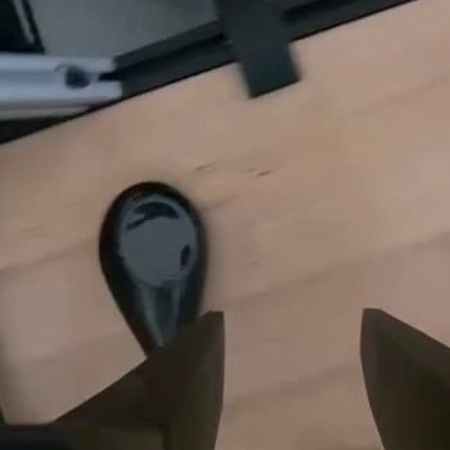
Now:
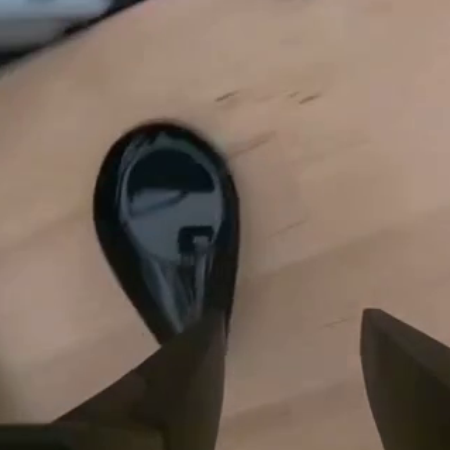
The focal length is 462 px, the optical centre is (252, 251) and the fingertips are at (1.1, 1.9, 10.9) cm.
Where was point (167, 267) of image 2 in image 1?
[151, 291]
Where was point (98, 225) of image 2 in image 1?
[101, 255]
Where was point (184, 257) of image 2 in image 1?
[165, 284]
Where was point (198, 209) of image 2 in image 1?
[177, 249]
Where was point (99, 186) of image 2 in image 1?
[104, 227]
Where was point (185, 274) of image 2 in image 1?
[165, 297]
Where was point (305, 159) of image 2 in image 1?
[261, 216]
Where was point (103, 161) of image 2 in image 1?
[108, 208]
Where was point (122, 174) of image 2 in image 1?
[122, 218]
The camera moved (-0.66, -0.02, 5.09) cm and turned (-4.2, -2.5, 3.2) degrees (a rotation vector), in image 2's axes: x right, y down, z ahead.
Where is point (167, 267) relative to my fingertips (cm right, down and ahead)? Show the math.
Match in image 1: (151, 291)
Lens distortion: small
Corrected for the turn = (151, 291) rotated by (4.2, 2.5, -3.2) degrees = (174, 262)
Shift in x = 174 - 167 = 7 px, too small to triangulate
Depth by eye: about 15.2 cm
Right of the camera = (x - centre x) * depth / focal length = (167 - 252) * 15.2 / 462 = -2.8 cm
Down from the camera = (y - centre y) * depth / focal length = (267 - 251) * 15.2 / 462 = 0.5 cm
Offset = (right, down, depth) - fingertips = (-2.8, 0.5, 15.2) - (1.1, 1.9, 10.9) = (-3.9, -1.4, 4.3) cm
If I closed now, would that point be between the fingertips? no
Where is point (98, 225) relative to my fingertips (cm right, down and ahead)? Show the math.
Match in image 1: (101, 255)
Lens distortion: small
Corrected for the turn = (101, 255) rotated by (4.2, 2.5, -3.2) degrees = (122, 229)
Shift in x = 122 - 98 = 24 px
Pixels from centre = 122 - 252 = -130 px
Depth = (focal length * move right - pixels from centre * move ahead) / shift = (462 * (-0.66) - (-130) * 5.09) / 24 = (-304.92 - (-661.7)) / 24 = 356.78 / 24 = 14.9 cm
Right of the camera = (x - centre x) * depth / focal length = (98 - 252) * 14.9 / 462 = -5.0 cm
Down from the camera = (y - centre y) * depth / focal length = (225 - 251) * 14.9 / 462 = -0.8 cm
Offset = (right, down, depth) - fingertips = (-5.0, -0.8, 14.9) - (1.1, 1.9, 10.9) = (-6.1, -2.7, 4.0) cm
If I closed now, would that point be between the fingertips? no
